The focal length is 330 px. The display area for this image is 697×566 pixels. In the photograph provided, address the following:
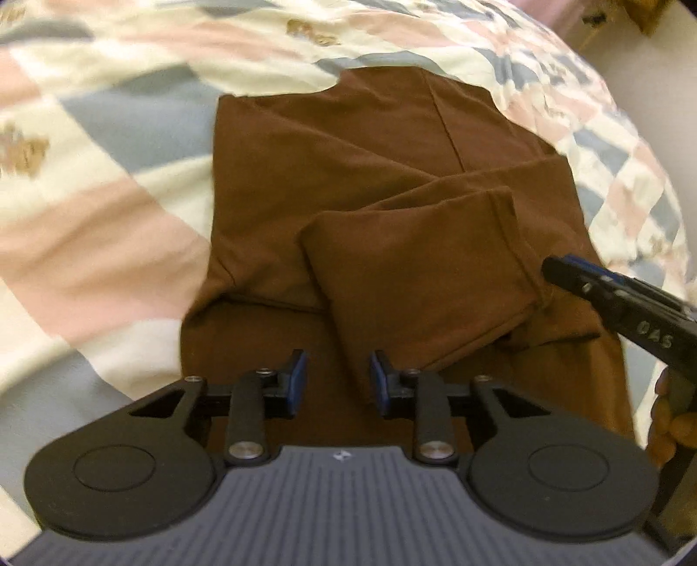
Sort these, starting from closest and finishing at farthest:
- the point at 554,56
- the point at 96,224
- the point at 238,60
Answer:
1. the point at 96,224
2. the point at 238,60
3. the point at 554,56

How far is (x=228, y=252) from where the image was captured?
17.9 centimetres

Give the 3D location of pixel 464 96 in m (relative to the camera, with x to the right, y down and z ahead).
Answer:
(0.137, -0.203, 0.306)

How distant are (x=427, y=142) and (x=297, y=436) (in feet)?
0.84

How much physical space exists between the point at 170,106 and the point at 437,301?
0.810 ft

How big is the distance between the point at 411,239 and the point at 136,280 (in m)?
0.17

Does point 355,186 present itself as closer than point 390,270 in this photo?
No

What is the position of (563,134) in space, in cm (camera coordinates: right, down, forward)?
(36.4, -23.4, 40.3)

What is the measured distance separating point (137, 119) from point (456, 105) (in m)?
0.31

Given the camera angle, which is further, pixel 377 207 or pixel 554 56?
pixel 554 56

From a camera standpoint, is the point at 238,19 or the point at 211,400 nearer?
the point at 211,400

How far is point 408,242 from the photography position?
19.8cm

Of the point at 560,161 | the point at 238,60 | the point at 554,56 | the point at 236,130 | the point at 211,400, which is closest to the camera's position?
the point at 211,400

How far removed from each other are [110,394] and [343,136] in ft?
0.81

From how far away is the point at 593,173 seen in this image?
39.7 centimetres

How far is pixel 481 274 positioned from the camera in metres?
0.21

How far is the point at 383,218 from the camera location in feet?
0.66

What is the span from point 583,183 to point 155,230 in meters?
0.53

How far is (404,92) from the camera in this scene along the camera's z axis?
0.29 meters

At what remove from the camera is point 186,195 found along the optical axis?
0.628 feet

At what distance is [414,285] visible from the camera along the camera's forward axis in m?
0.19

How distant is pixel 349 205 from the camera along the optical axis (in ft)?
0.71

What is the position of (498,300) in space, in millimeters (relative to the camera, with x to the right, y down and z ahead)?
(106, 16, 202)
